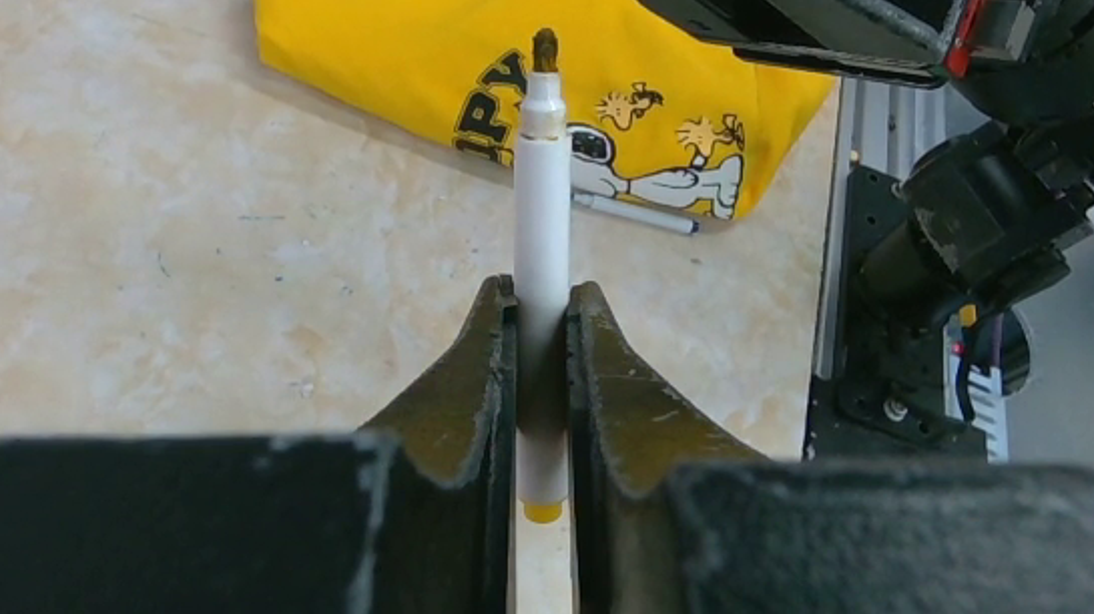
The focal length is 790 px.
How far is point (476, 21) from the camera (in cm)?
48.3
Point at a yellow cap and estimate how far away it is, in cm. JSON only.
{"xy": [536, 510], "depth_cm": 13.4}
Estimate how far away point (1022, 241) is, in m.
0.381
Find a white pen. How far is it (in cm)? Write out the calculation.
Position in the image: (540, 275)
Opposite edges: (542, 31), (542, 522)
Apparent size = 522 − 31 = 491 px
Real size ≈ 8.2 cm
Distance from the camera = focal length × real size / apparent size = 790 × 8.2 / 491 = 13.2 cm
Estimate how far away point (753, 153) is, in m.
0.480
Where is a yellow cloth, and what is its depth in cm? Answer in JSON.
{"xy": [388, 9], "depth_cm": 47.4}
